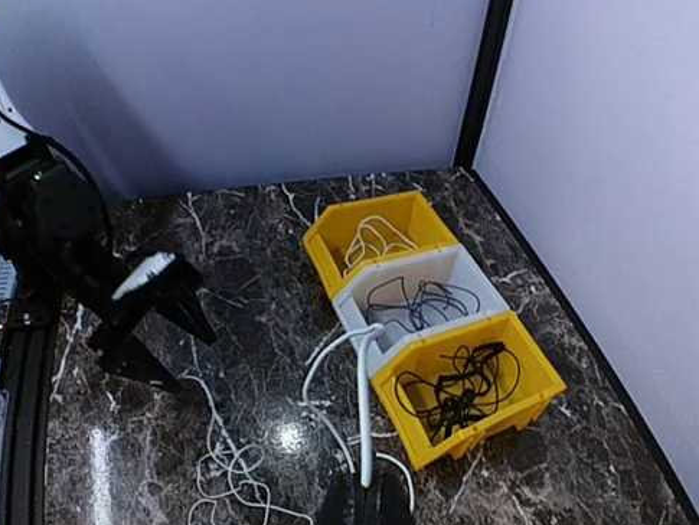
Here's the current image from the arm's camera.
Could you estimate how far the spot at [669, 218] is from the camera? A rough figure will do.
50 cm
In this image, which is closer: the spot at [595, 61] or the spot at [361, 186]?
the spot at [595, 61]
What's the camera's distance to the spot at [176, 407]? A rough figure will do.
53 cm
How far off is the spot at [358, 169] from whoever took this picture? A rough figure will do.
93 cm
How far away from the viewer does the spot at [113, 273] sit? A rough figure will do.
43 cm
How much is the distance from the spot at [595, 61] to the spot at [473, 139]? A rough figure will do.
36 cm
Distance of the spot at [176, 407] relative to the spot at [113, 273]? A rough figure will do.
18 cm
